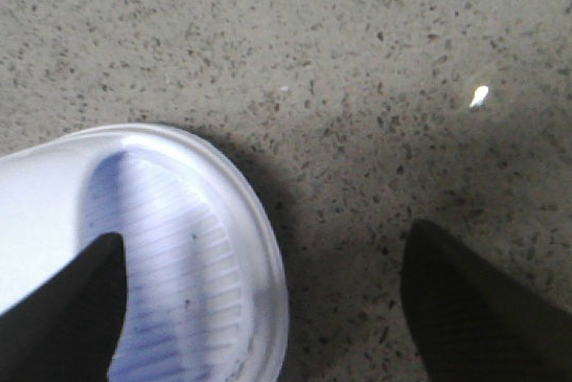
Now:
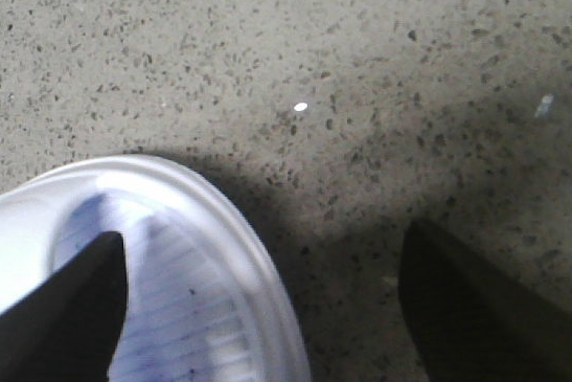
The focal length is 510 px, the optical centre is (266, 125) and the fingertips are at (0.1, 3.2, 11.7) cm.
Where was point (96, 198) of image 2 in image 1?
[117, 155]
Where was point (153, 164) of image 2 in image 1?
[164, 130]
